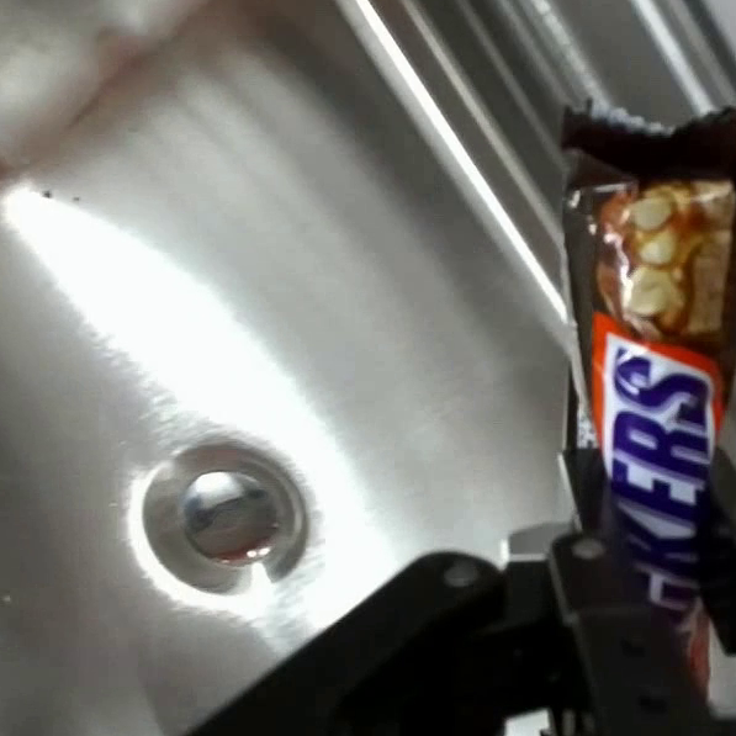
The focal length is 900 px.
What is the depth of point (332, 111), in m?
0.31
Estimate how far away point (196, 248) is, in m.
0.34
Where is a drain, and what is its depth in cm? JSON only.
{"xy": [223, 504], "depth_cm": 36.9}
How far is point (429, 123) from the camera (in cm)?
30.9
